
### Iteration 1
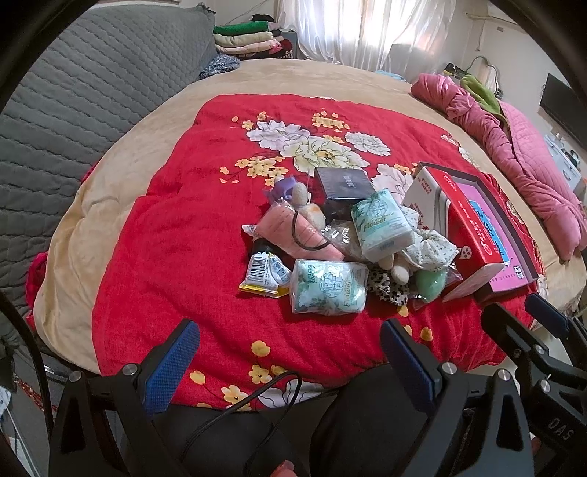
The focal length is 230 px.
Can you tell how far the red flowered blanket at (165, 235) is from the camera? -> 10.8 in
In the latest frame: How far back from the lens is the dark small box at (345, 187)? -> 10.7 in

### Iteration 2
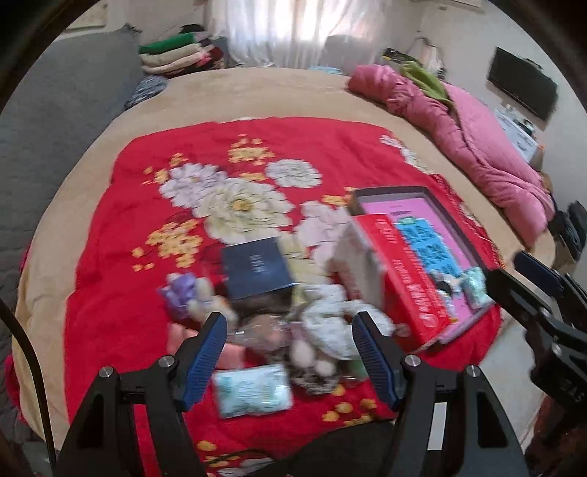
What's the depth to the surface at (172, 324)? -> 9.2 in
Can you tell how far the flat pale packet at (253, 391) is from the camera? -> 7.6 in
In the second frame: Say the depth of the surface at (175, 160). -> 17.5 in
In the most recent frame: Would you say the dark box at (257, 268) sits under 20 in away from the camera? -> yes
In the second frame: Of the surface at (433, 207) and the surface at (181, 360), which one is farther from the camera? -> the surface at (433, 207)
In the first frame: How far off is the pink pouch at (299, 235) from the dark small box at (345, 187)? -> 3.7 in
